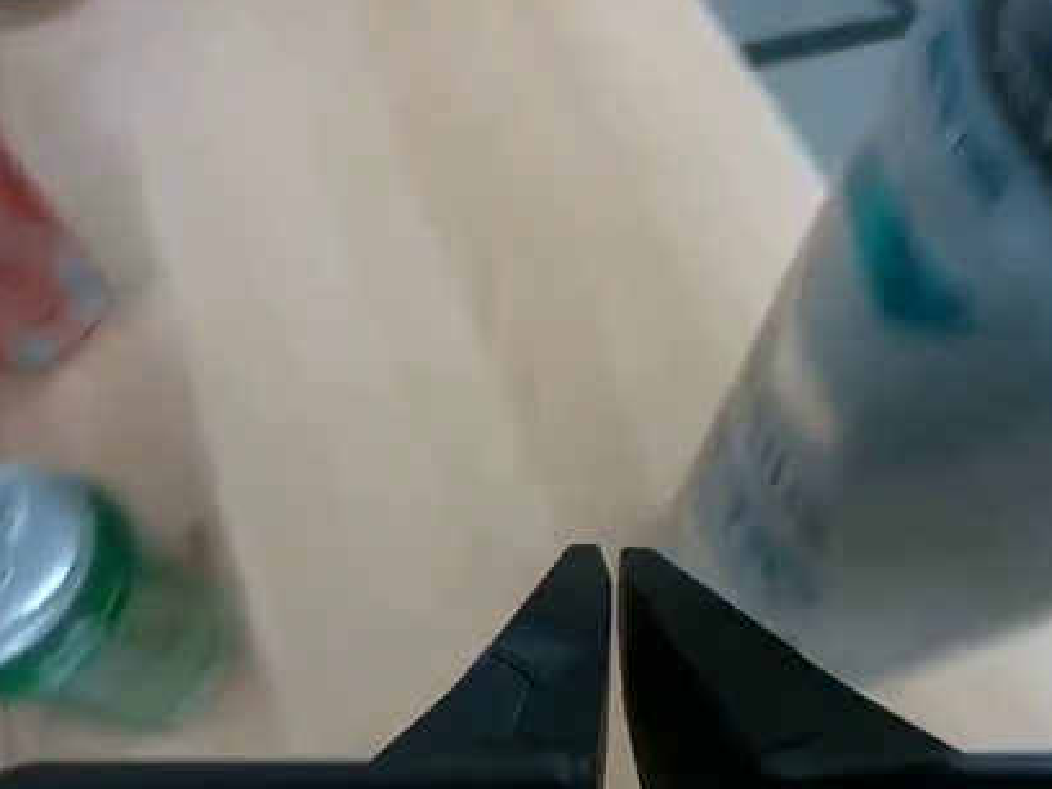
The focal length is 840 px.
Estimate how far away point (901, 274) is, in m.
0.094
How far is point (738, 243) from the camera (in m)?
0.246
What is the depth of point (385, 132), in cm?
25.8
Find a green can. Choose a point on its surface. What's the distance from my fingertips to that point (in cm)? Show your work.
Where the fingertips would meet: pixel (630, 589), depth ≈ 10.9 cm
Green can: pixel (34, 609), depth ≈ 21.5 cm
Ahead = object depth - fingertip depth = 21.5 - 10.9 = 10.6 cm
Right of the fingertips ≈ -14.3 cm
Down from the fingertips ≈ 2.4 cm
Distance = √(ahead² + right² + down²) = √(10.6² + (-14.3)² + 2.4²) = 18.0 cm
